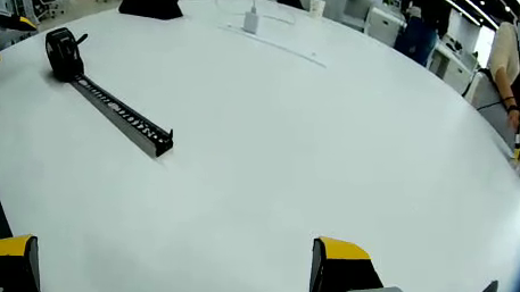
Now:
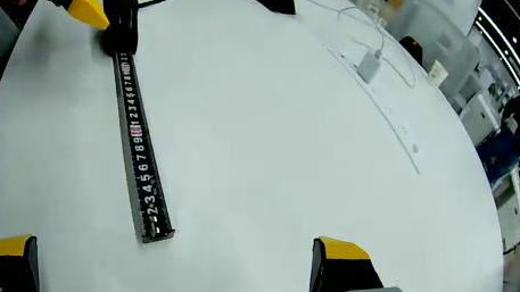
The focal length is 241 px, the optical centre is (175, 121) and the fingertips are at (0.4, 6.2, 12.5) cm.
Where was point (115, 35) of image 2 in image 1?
[66, 65]
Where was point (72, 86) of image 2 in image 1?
[42, 111]
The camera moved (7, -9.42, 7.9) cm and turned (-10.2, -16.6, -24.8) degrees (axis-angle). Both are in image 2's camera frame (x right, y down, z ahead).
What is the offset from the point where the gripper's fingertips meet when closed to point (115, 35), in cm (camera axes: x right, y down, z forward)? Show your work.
In image 1: (66, 65)
Lens distortion: too large to triangulate
Depth by eye ~ 29.6 cm
Right of the camera ~ -7.9 cm
Down from the camera ~ -11.3 cm
From the fingertips = (right, down, depth) - fingertips = (-7.9, -11.3, 29.6) - (0.4, 6.2, 12.5) = (-8.3, -17.5, 17.1) cm
Between the fingers? no
